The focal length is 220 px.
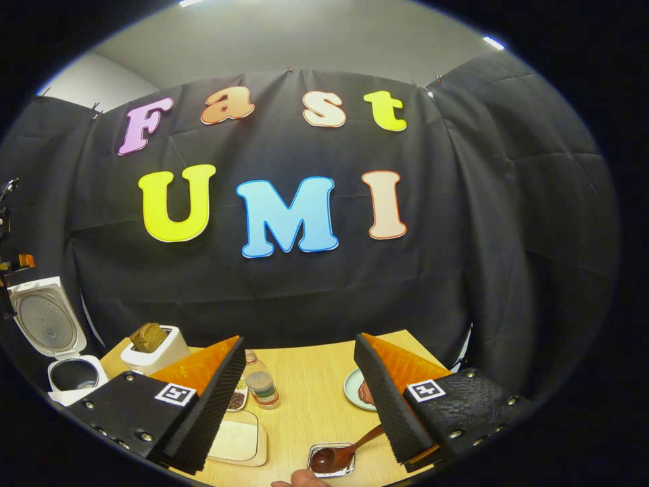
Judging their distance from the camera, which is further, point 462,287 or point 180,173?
point 462,287

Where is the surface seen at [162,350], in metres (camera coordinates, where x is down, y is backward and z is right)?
(0.298, -0.353, -0.381)

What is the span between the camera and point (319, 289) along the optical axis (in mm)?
774

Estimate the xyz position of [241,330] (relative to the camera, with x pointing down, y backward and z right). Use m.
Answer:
(0.380, -0.728, -0.309)

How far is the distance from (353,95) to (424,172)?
523 millimetres

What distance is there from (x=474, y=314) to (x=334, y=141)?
39.22 inches

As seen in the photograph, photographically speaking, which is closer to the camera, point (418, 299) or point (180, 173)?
point (180, 173)

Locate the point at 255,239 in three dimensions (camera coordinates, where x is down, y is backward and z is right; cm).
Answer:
(-1.8, -72.4, -23.6)

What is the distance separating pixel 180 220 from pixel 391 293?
87.1 centimetres

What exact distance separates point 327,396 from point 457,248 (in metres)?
0.821

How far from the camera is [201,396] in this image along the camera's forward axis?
5.7cm

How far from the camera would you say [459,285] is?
833 mm

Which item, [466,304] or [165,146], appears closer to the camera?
[165,146]

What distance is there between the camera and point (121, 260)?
58.4cm

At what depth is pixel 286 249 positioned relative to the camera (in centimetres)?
74.3

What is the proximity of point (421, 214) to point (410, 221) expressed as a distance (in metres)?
0.069

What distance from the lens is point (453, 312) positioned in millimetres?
828

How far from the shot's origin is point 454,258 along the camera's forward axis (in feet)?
2.761

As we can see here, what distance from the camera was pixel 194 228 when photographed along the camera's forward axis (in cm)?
67.2

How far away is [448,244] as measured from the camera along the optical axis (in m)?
0.840

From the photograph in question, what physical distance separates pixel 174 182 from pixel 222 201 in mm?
222
